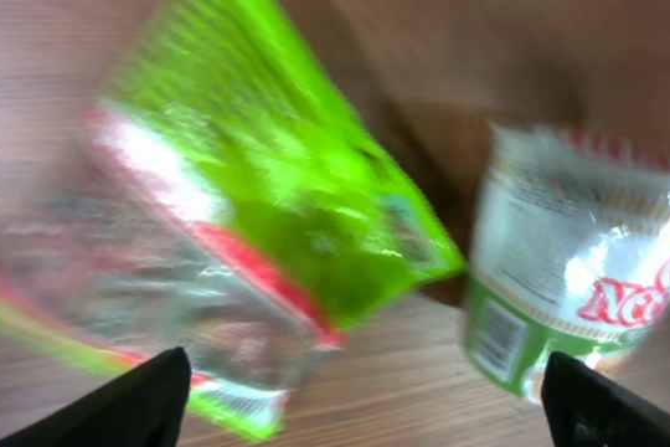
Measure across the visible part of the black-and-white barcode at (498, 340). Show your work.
Physical size: about 2.1 cm
Endpoints: (476, 333), (521, 348)
Size in pixels = sqrt((521 - 476)^2 + (348 - 333)^2) = 47 px
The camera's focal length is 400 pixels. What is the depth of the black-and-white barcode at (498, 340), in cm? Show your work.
Depth = focal length * physical size / size in pixels = 400 * 2.1 / 47 = 17.9 cm
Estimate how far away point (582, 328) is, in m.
0.154
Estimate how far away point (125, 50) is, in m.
0.151
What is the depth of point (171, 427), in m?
0.087
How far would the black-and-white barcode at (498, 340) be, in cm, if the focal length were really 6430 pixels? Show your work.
Depth = focal length * physical size / size in pixels = 6430 * 2.1 / 47 = 287.3 cm
